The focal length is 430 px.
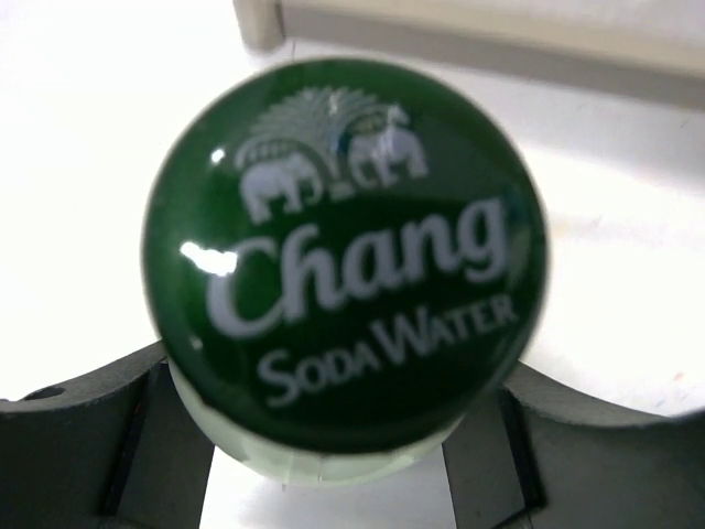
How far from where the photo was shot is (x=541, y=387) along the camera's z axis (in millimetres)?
95

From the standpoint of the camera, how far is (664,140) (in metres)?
0.235

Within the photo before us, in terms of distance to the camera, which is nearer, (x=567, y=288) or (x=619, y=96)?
(x=567, y=288)

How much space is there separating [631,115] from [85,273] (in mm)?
298

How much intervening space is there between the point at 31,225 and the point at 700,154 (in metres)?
0.351

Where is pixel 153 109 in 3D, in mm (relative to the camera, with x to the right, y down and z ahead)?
(-103, -82, 223)

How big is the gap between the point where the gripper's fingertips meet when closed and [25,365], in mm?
153

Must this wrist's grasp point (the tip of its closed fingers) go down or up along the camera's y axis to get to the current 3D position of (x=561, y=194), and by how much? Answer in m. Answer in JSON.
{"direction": "up", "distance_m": 0.056}

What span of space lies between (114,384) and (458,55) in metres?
0.235

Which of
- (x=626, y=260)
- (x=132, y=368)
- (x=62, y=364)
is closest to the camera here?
(x=132, y=368)

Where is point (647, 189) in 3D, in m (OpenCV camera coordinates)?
(0.159, -0.042, 0.228)

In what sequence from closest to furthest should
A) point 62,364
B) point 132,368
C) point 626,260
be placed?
1. point 132,368
2. point 62,364
3. point 626,260

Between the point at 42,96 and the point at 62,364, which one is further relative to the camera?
the point at 42,96

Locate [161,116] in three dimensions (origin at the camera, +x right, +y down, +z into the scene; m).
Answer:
(-0.099, -0.079, 0.223)

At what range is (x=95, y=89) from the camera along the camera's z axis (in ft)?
0.735

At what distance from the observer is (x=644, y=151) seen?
0.233 meters

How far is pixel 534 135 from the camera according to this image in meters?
0.231

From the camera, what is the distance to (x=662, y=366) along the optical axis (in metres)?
0.210

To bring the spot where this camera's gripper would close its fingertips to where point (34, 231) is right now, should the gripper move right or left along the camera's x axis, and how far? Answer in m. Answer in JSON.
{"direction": "left", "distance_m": 0.148}

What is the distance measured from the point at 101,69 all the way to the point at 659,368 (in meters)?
0.324

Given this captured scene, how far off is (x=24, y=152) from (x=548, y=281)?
271 millimetres

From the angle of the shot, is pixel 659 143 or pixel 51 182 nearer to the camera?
pixel 51 182

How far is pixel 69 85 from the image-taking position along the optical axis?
0.735 feet

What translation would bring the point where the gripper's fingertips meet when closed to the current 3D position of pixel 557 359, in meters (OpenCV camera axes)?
(0.107, 0.027, 0.059)

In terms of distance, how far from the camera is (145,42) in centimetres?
23.1

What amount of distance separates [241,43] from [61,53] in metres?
0.095

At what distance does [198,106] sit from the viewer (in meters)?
0.225
